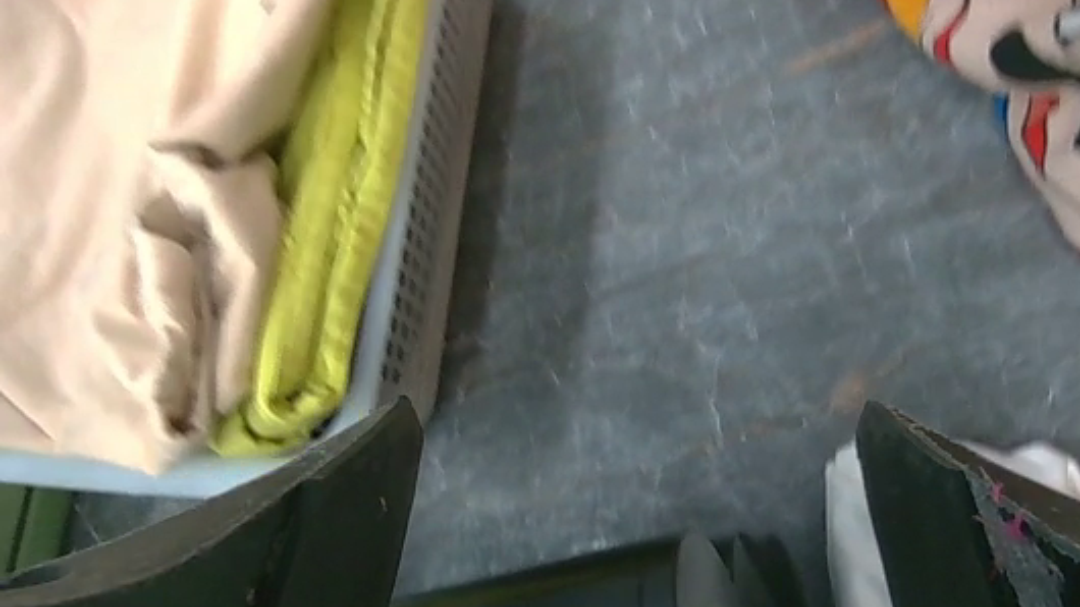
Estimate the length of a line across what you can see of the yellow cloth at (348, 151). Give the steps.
Actual span ≈ 4.8 cm
Opposite edges: (289, 137), (400, 164)
Span in pixels = √((400 − 289)² + (164 − 137)²) = 114 px
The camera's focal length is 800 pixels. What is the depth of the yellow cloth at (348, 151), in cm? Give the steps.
Distance from the camera = focal length × actual span / span in pixels = 800 × 4.8 / 114 = 33.7 cm
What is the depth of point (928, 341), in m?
0.346
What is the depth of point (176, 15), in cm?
37.0
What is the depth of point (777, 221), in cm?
38.3
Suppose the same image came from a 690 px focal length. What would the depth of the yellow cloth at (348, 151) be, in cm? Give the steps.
Distance from the camera = focal length × actual span / span in pixels = 690 × 4.8 / 114 = 29.1 cm
